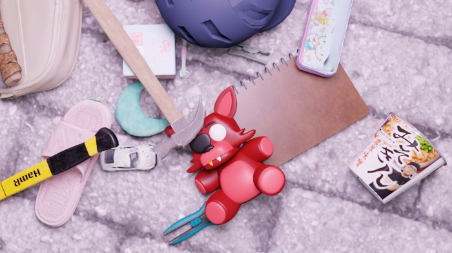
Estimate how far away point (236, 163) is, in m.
0.977
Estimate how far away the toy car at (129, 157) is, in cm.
108.0
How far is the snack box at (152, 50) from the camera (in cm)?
108.8
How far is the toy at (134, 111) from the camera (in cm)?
109.2
